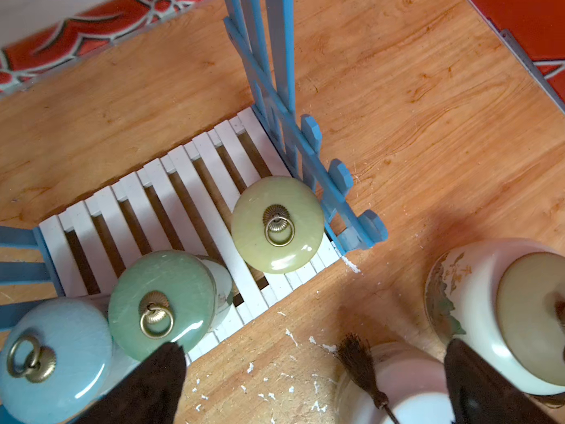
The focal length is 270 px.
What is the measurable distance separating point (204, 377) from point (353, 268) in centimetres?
20.1

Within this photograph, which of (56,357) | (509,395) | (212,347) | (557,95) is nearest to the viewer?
(509,395)

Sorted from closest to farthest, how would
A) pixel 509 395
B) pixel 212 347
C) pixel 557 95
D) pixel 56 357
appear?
pixel 509 395 < pixel 56 357 < pixel 212 347 < pixel 557 95

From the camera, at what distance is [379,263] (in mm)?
325

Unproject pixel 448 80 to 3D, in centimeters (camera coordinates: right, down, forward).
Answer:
(24.3, -17.8, 36.3)

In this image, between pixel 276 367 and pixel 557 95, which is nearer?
pixel 276 367

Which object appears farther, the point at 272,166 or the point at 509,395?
the point at 272,166

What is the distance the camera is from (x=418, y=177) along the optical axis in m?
0.34

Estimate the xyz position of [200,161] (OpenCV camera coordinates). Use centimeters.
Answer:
(-10.3, -6.2, 36.0)

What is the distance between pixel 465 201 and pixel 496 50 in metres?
0.23

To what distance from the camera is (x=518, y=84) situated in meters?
0.36

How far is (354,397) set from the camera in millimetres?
227

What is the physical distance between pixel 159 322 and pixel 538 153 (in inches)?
19.10

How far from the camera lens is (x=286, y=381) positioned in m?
0.31

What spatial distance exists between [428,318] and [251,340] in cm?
20.7

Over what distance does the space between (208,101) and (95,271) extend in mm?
233

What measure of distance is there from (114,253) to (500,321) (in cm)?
40.0

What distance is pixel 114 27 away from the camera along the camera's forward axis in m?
0.41

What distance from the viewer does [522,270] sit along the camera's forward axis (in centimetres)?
21.0

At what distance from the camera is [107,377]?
0.23 m

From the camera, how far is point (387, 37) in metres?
0.38

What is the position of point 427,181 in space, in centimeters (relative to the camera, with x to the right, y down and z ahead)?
(19.2, -3.8, 33.9)

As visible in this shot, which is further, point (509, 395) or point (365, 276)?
point (365, 276)
